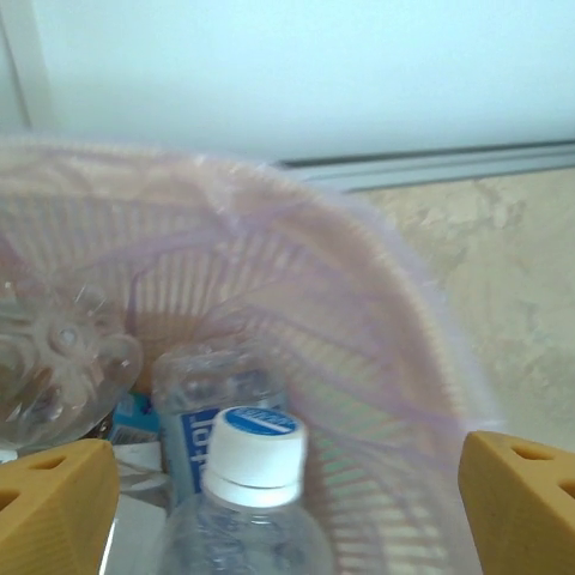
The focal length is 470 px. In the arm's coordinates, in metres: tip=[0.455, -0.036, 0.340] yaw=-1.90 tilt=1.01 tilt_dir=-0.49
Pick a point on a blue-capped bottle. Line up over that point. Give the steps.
Blue-capped bottle: at (246, 526)
Where the gripper would land: (241, 487)
Offset right in the picture: about 0.004 m
Offset up in the picture: about -0.009 m
Picture right, in the arm's axes = (cos(yaw), sin(yaw)) = (cos(-1.90), sin(-1.90)) = (-0.323, -0.946)
Picture up, in the arm's axes = (-sin(yaw), cos(yaw)) = (0.946, -0.323)
Move = offset right * picture right + offset up * picture up = 0.004 * (-0.323, -0.946) + (-0.009) * (0.946, -0.323) = (-0.010, -0.001) m
New position = tip + move = (0.455, -0.036) + (-0.010, -0.001) = (0.445, -0.037) m
Length of the move = sqrt((-0.010)^2 + (-0.001)^2) = 0.010 m
Lined up to begin with (within 0.02 m)? 0.010 < 0.02, so yes
